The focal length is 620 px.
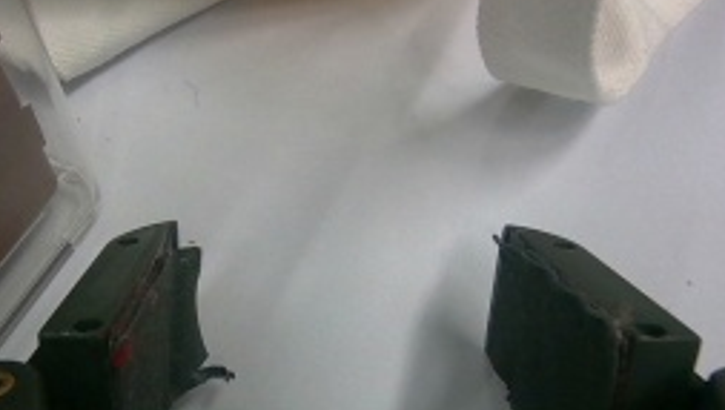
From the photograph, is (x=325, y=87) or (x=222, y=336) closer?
(x=222, y=336)

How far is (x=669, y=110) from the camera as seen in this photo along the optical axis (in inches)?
5.98

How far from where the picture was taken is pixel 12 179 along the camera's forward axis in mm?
94

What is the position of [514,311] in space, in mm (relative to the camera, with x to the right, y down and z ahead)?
(21, 15, 90)

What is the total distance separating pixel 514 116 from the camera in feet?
0.474

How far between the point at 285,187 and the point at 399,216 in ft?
0.077

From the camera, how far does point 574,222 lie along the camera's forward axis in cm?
13.1

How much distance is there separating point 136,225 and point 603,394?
0.084m

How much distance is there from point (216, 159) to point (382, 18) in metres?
0.058

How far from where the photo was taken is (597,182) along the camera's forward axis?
0.137 m

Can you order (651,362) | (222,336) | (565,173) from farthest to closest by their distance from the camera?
(565,173), (222,336), (651,362)

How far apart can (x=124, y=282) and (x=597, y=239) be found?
0.094 m

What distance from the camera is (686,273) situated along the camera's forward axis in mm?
127

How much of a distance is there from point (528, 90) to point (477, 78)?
12mm

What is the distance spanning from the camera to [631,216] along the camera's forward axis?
0.437 feet

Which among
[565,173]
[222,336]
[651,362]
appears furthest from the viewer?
[565,173]

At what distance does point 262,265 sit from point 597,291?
59 mm

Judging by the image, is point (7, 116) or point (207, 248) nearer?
point (7, 116)

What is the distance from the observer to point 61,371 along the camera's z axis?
0.060 metres

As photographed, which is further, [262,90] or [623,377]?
[262,90]

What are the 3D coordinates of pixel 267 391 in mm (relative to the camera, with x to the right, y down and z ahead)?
(-16, 31, 102)

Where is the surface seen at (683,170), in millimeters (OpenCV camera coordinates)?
(67, -7, 142)

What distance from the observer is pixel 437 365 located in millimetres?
109
